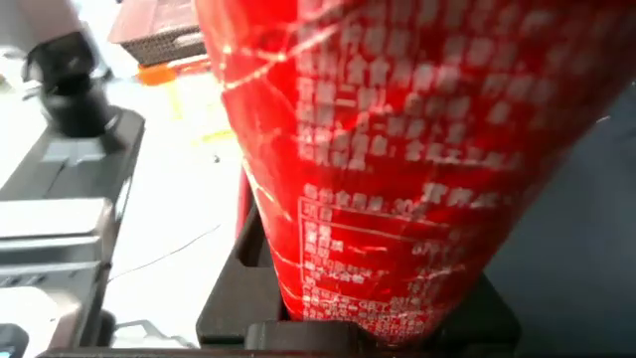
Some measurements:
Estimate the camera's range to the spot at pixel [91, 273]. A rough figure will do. 38 centimeters
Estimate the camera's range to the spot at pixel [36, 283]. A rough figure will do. 37 centimeters
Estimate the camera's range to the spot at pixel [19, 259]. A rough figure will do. 37 centimeters
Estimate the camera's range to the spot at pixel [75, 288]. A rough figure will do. 37 centimeters
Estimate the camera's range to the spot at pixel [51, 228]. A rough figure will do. 38 centimeters
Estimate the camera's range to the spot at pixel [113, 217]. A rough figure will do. 42 centimeters
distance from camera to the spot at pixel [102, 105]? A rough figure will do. 47 centimeters
